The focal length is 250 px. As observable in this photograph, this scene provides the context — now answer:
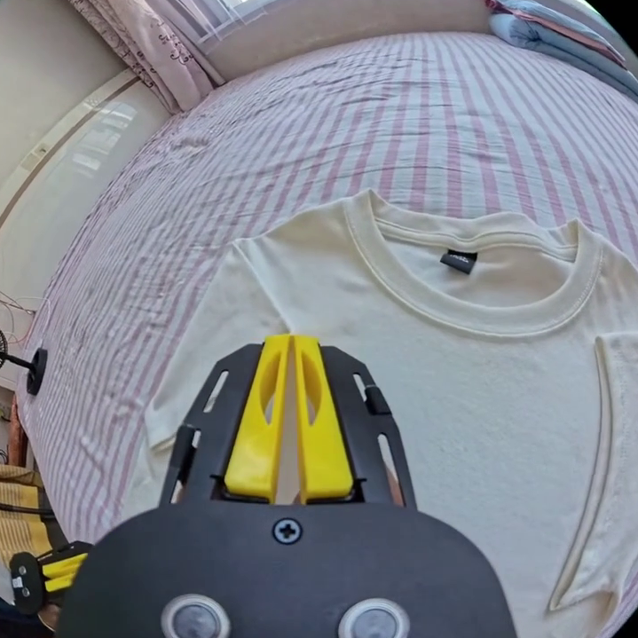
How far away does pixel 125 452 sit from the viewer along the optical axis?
0.265m

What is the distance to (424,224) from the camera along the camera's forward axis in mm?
232

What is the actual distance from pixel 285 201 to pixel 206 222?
17.6cm

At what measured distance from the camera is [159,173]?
2.483ft

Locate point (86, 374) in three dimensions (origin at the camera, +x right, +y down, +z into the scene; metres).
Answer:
(-0.518, 0.116, 0.393)

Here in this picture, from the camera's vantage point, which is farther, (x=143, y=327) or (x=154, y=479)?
(x=143, y=327)

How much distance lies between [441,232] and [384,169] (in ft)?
0.463

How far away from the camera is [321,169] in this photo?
1.157ft

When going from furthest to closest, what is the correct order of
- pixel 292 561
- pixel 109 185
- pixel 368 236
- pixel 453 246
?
pixel 109 185
pixel 368 236
pixel 453 246
pixel 292 561

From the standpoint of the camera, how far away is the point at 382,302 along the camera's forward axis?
21.7 cm

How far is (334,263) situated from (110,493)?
482mm

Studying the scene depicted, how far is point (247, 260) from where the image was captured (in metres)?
0.292

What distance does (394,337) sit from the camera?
0.200m

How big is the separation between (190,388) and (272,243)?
0.201 m

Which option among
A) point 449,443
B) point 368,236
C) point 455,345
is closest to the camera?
point 449,443

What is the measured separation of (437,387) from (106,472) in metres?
0.495

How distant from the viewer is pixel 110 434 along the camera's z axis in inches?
11.60

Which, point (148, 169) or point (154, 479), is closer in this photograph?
point (154, 479)

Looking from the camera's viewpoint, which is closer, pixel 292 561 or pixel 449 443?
pixel 292 561

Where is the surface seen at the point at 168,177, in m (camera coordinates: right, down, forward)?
(-0.496, -0.499, 0.678)

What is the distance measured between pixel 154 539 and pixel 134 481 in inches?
13.31

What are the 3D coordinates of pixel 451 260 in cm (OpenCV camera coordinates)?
(11.9, -5.3, 20.6)

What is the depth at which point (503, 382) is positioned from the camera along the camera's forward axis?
0.509 ft
